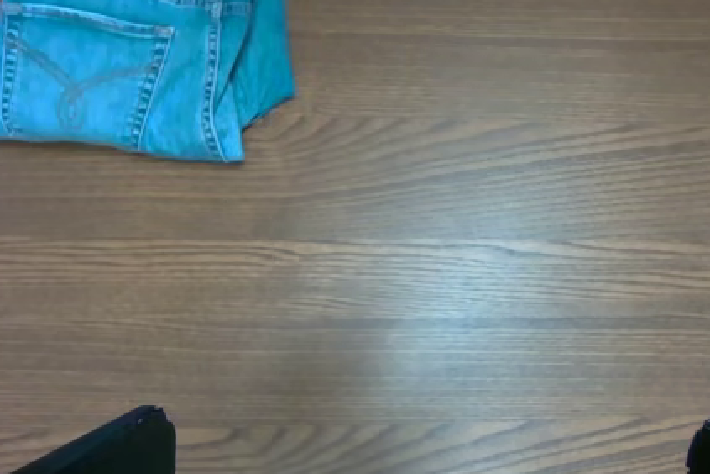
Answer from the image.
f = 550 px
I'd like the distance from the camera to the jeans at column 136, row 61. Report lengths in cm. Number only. 46.7
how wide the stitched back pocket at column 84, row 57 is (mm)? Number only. 125
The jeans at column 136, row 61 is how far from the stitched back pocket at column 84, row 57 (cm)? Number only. 4.2
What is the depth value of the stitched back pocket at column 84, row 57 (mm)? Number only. 461
